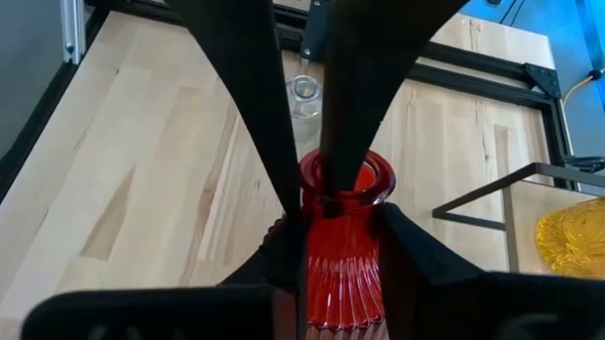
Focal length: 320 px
### If you stretched a string from the spot at pixel (410, 168) straight to the spot at pixel (106, 36), how long would it be? A rough figure will do. Tell me briefly.
49 cm

### For this image, determine the depth of the spot at pixel (574, 24). A rough figure will do. Tell me briefly.
Looks like 205 cm.

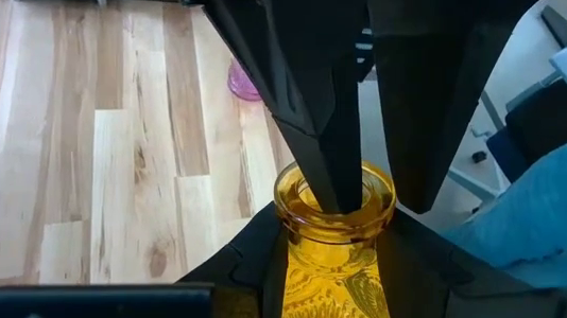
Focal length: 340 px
### If you stretched a string from the spot at pixel (88, 29) straight to the spot at pixel (280, 222), how long would it be? A rough figure will do. Tell me briefly.
54 cm

### For this image, determine the depth of the spot at pixel (73, 5). A rough figure will do. Tell me briefly.
Looks like 51 cm.

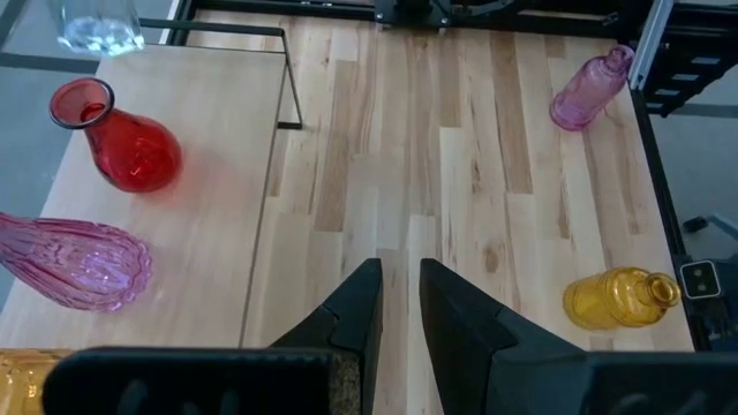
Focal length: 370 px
### If you stretched a string from the spot at pixel (702, 50) straight to the spot at pixel (270, 138), how long would it be? A rough figure will do. Tell me briefly.
77 cm

### For this image, determine the depth of the spot at pixel (385, 345). A rough figure will do. Tell me briefly.
Looks like 45 cm.

